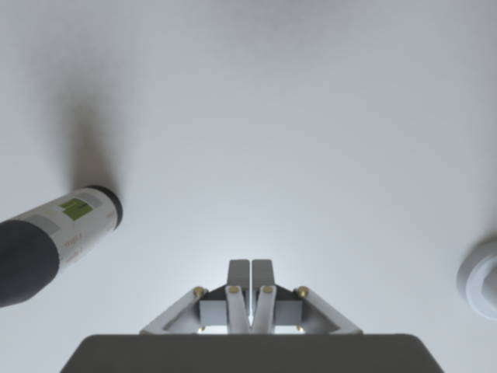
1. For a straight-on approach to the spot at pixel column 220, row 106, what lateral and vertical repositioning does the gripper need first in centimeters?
Left: 3 cm; up: 8 cm.
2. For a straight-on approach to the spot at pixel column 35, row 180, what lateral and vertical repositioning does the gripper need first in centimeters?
Left: 24 cm; up: 0 cm.
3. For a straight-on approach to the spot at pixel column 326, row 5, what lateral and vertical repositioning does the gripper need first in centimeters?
Right: 7 cm; up: 18 cm.
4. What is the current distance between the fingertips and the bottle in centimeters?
Approx. 17 cm.
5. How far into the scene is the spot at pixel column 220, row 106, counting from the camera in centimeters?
Approx. 31 cm.
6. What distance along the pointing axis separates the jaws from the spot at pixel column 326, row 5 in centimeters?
Approx. 18 cm.
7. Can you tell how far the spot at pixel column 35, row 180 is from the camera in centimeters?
Approx. 34 cm.
